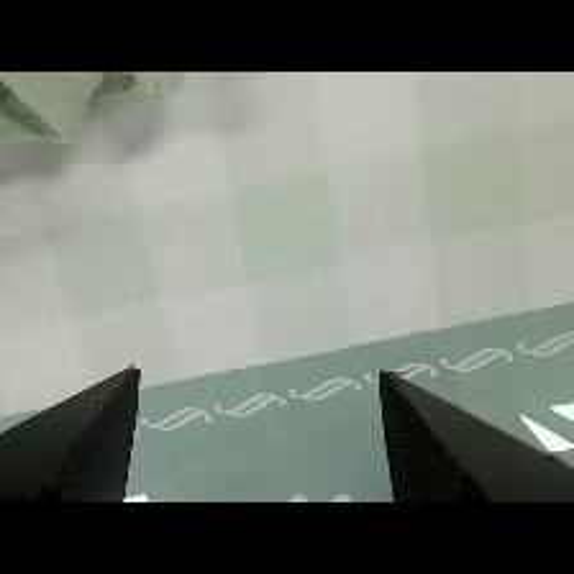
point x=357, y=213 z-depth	26 cm.
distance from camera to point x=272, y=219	26 cm.
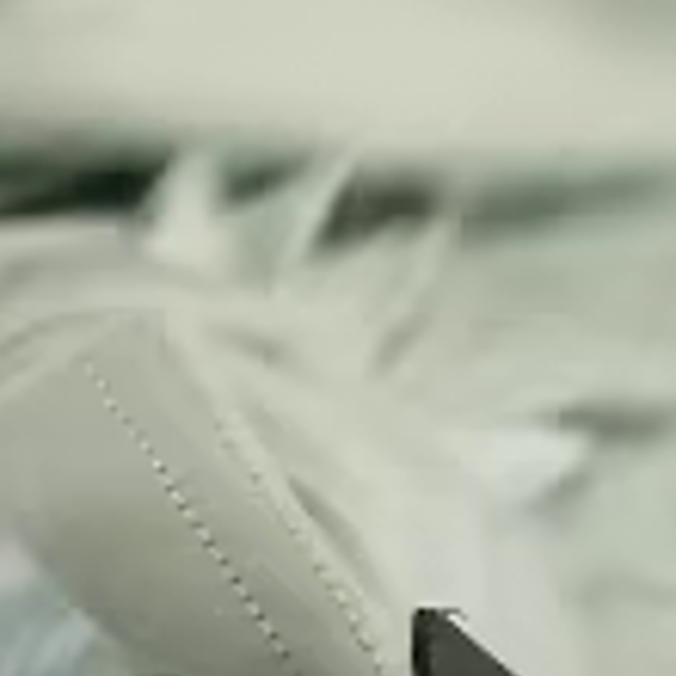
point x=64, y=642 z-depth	41 cm.
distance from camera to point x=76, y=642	41 cm.
